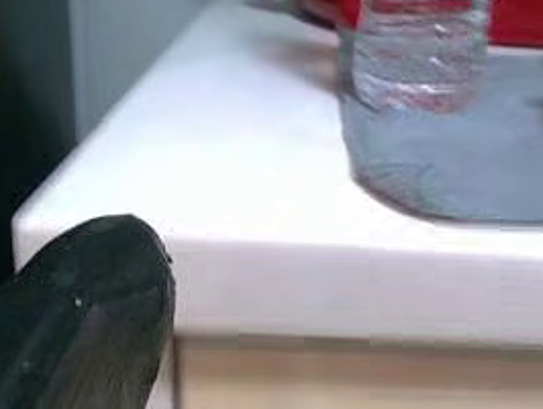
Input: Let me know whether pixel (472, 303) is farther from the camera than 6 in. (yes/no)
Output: yes
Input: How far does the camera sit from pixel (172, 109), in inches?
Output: ~15.1 in
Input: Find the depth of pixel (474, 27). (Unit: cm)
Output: ~37.4 cm
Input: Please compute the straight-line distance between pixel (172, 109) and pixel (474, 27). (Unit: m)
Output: ~0.143 m
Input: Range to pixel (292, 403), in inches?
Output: ~11.6 in
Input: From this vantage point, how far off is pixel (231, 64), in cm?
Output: ~47.3 cm
